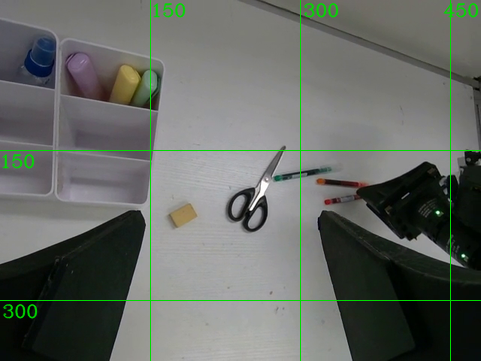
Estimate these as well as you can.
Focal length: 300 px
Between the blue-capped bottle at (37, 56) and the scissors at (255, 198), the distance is 31.7 cm.
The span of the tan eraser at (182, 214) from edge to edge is 3.5 cm.
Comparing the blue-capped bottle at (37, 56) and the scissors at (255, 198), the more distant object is the scissors.
